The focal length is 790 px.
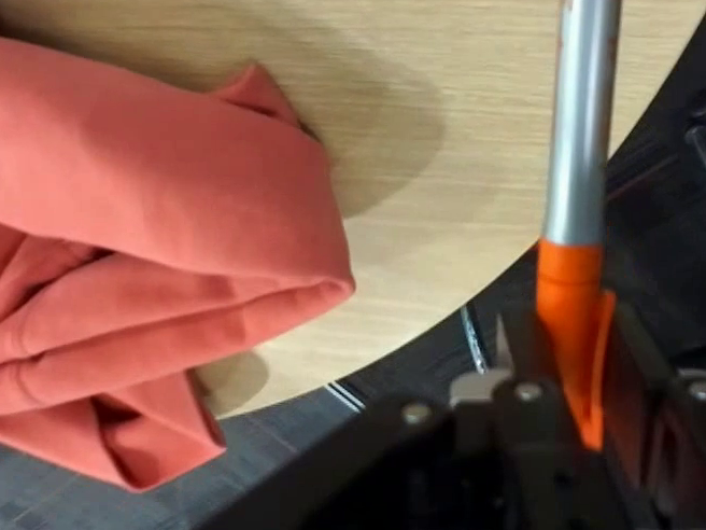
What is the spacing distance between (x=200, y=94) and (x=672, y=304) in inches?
43.37

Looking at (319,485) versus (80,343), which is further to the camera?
(80,343)

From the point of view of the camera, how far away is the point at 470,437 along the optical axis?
0.122 m

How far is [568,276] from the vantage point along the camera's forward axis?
0.505ft

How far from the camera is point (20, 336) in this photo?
39.7 cm

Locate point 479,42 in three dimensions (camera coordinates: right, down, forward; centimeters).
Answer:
(5.5, -9.7, 34.0)

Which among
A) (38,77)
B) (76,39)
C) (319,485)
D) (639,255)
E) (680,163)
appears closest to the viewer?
(319,485)

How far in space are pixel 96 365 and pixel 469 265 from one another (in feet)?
0.649

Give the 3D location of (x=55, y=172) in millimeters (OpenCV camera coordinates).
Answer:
(-125, -39, 347)

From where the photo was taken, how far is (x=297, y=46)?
359 mm

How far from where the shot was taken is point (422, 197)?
0.398 metres

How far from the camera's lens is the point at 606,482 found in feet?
0.310

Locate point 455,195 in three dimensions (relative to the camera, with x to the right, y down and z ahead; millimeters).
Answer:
(52, -35, 392)

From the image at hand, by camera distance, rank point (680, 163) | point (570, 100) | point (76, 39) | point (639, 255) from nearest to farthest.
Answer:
point (570, 100) < point (76, 39) < point (680, 163) < point (639, 255)

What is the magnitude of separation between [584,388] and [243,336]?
27.5cm

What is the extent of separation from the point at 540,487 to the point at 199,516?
195.6 centimetres

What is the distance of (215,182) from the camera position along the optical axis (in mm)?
340

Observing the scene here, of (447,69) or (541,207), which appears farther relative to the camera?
(541,207)

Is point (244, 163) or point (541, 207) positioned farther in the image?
point (541, 207)

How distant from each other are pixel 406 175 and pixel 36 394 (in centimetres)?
22.3

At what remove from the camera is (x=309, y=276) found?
355mm

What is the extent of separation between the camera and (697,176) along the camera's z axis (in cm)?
112.3

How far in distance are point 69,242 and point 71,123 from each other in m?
0.082
